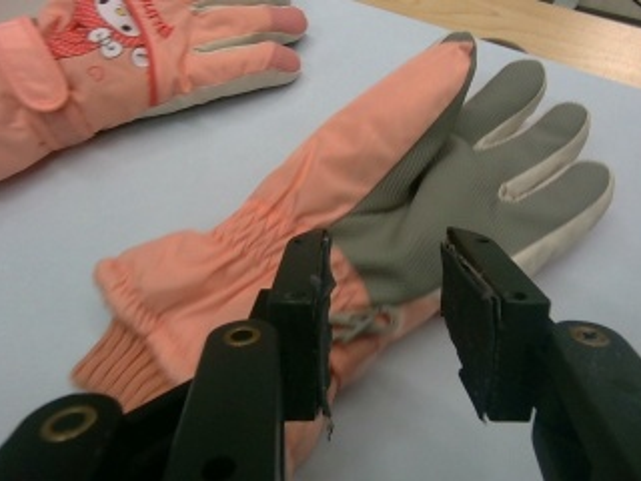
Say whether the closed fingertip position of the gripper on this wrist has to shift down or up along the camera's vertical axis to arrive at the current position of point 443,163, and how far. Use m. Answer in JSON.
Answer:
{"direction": "up", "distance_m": 0.038}

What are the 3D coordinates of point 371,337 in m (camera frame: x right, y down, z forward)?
(0.017, 0.031, 0.140)

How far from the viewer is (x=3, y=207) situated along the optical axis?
0.226 m

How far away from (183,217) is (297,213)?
68 millimetres

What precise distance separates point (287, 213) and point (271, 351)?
113 mm

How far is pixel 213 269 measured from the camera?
167mm

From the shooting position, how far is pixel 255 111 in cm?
24.8

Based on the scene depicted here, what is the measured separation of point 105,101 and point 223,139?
0.059 meters

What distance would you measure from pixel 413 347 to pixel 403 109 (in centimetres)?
9.3

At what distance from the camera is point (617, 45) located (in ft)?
0.895

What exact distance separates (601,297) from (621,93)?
13.2 cm

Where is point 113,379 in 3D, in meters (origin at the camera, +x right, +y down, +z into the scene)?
(-0.076, 0.051, 0.164)

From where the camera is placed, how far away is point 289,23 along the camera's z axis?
0.259 m

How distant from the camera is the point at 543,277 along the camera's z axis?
17.7cm

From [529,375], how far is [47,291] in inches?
7.88

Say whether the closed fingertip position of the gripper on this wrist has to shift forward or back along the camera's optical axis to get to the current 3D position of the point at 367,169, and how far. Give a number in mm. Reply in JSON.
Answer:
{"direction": "forward", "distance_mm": 58}

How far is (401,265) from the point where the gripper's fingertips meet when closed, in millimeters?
39

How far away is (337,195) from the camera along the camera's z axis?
17.1 cm

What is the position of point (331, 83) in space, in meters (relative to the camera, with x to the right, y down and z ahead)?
(0.007, -0.092, 0.255)

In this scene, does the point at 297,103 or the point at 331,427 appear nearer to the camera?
the point at 331,427

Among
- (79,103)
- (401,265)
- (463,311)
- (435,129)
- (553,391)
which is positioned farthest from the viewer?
(79,103)

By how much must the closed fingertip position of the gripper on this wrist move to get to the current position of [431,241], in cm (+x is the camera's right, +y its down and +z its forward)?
(2.4, -0.6, 4.6)

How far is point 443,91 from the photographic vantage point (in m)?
0.167

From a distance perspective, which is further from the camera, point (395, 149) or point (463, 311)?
point (395, 149)

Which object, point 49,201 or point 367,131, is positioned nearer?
point 367,131

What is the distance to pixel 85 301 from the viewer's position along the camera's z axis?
0.637 feet

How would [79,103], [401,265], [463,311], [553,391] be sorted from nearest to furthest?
1. [553,391]
2. [463,311]
3. [401,265]
4. [79,103]
